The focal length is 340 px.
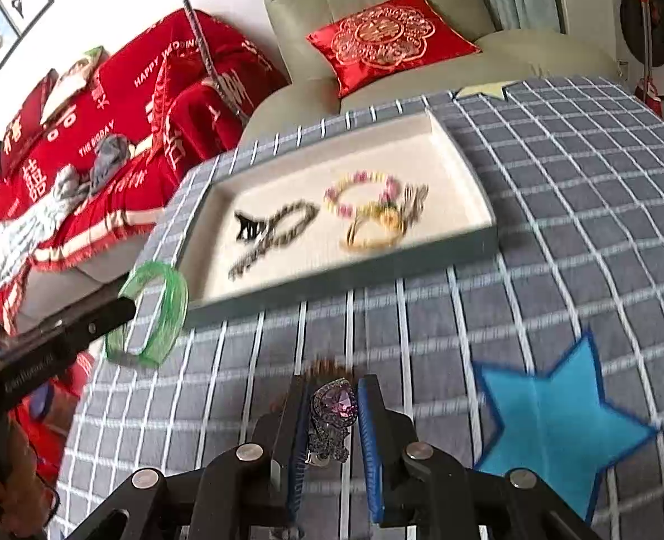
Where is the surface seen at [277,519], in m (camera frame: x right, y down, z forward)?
(-0.011, 0.050, 0.056)

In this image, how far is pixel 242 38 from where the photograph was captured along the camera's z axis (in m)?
1.280

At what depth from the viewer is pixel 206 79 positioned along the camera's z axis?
38.23 inches

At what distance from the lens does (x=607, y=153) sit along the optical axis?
256mm

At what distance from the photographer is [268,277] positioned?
30.6 centimetres

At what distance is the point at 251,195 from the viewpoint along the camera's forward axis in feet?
1.376

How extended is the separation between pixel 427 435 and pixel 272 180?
1.130 feet

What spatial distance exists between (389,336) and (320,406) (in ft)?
0.395

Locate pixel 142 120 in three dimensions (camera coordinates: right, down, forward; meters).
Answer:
(-0.904, -0.737, 1.360)

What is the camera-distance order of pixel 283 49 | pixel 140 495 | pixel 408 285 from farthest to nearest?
pixel 283 49
pixel 408 285
pixel 140 495

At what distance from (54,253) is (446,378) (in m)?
1.641

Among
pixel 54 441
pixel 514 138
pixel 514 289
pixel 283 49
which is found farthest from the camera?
pixel 283 49

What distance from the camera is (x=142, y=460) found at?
230 millimetres

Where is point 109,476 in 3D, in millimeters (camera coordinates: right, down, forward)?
(-213, 189, 230)

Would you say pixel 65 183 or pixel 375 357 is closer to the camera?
pixel 375 357

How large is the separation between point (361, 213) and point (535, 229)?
15.3cm

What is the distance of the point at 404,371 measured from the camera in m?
0.207

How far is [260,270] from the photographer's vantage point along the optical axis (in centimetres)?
31.7

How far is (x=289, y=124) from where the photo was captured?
72.0 centimetres

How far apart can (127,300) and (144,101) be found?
1583mm

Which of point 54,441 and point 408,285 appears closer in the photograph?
point 408,285

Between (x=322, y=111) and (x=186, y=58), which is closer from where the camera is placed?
(x=322, y=111)

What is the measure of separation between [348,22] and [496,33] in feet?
1.550
